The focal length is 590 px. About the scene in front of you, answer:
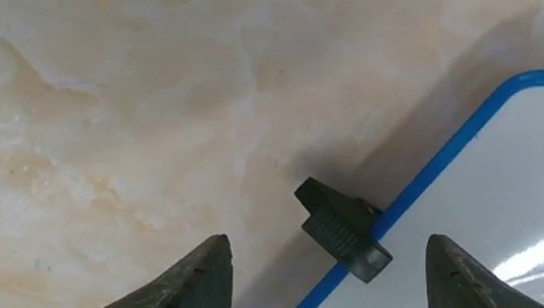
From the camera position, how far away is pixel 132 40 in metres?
0.170

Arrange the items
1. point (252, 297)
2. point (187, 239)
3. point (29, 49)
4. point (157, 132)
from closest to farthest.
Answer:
point (29, 49) < point (157, 132) < point (187, 239) < point (252, 297)

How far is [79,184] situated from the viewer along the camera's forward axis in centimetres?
18.7

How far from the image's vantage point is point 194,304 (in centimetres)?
10.4

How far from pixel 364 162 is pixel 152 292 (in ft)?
0.450

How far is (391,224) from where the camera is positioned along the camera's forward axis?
0.681 ft

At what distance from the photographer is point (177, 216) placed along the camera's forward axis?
0.206 m

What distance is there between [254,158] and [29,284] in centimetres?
8.2

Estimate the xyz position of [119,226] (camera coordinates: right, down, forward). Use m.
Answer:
(-0.049, 0.024, 0.199)

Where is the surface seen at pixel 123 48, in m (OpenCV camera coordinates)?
(-0.041, -0.029, 0.171)

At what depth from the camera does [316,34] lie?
0.191m

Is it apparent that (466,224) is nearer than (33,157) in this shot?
No

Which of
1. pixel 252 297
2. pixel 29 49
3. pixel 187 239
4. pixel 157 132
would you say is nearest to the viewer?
pixel 29 49

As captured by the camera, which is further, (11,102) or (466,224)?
(466,224)

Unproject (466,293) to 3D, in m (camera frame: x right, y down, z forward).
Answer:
(0.033, 0.024, 0.096)

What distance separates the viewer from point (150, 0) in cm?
16.7

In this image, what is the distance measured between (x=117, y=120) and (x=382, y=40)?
0.090 m

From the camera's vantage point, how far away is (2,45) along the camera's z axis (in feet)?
0.524

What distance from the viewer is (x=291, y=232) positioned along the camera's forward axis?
0.753 feet

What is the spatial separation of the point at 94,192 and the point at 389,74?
106 millimetres

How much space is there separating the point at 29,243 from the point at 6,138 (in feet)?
0.121

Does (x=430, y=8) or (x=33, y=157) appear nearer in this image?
(x=33, y=157)

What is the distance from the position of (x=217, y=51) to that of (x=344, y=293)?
0.320 ft
